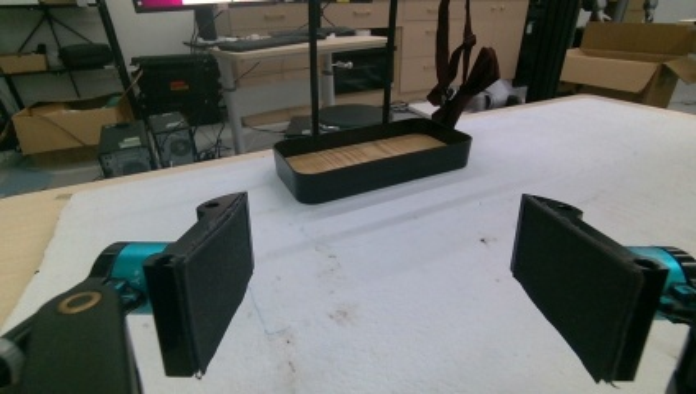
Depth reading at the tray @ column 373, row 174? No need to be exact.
13 inches
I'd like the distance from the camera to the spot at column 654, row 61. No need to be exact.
60 inches
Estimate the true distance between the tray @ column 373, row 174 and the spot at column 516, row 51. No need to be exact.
126 inches
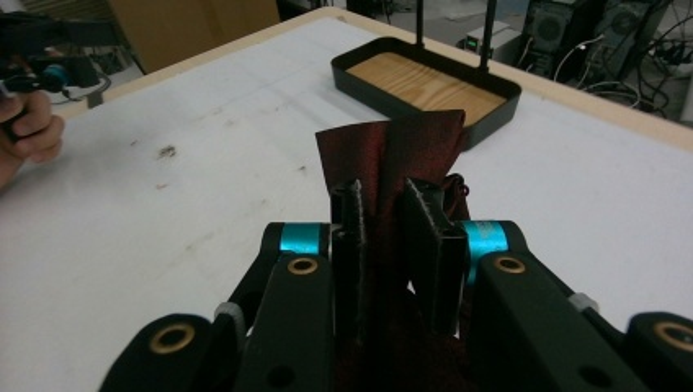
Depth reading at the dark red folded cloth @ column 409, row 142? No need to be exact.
5 inches
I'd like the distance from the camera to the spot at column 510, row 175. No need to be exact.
12 inches
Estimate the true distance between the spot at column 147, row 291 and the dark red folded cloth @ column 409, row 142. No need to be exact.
9 inches
